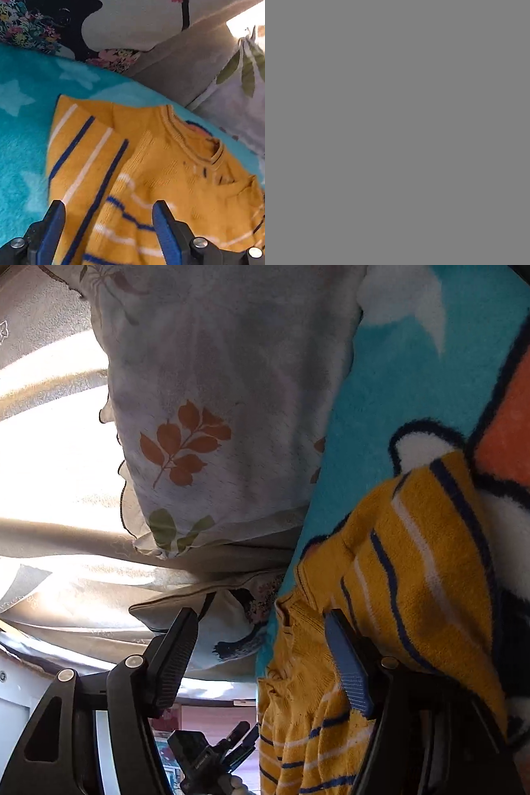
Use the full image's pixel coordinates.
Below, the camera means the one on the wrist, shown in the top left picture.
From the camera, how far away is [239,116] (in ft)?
1.204

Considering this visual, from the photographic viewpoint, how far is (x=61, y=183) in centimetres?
13.6

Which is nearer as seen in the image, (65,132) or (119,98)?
(65,132)

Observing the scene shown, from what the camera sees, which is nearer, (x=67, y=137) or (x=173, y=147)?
(x=67, y=137)

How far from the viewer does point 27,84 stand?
0.655 ft

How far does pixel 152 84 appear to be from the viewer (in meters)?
0.395

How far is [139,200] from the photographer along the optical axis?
0.153 meters

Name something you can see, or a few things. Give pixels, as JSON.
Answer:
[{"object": "small yellow sweater", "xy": [161, 194]}]

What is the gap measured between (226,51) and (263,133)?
225 millimetres

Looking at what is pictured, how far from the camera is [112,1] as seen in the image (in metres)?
0.163

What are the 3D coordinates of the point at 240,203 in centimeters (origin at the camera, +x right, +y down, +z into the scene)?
(16.8, 10.2, 25.2)

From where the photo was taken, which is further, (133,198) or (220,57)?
(220,57)

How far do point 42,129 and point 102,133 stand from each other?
2.39 inches

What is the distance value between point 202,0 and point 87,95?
0.590 feet

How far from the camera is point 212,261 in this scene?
2.36 inches

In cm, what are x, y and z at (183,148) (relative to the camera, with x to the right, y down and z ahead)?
(7.0, 2.1, 26.0)

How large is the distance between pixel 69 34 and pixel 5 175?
0.550 feet

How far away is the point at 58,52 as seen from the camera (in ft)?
0.765
